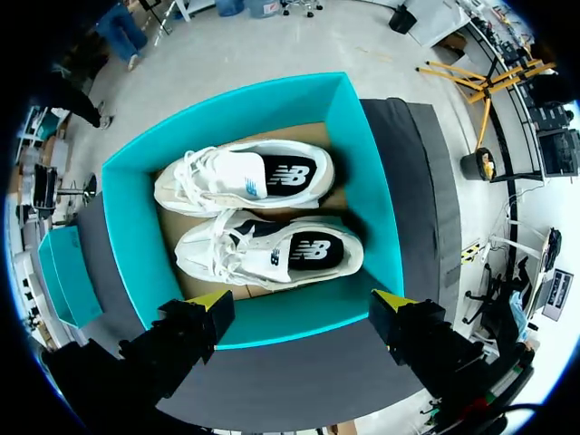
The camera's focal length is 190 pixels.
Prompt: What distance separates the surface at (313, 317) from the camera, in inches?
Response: 8.8

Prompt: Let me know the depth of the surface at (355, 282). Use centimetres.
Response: 29.1

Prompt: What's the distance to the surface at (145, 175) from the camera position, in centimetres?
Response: 26.5

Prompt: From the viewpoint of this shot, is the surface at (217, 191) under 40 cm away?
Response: Yes.

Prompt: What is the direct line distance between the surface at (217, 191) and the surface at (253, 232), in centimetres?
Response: 6.9

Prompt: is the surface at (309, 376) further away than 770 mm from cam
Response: No.

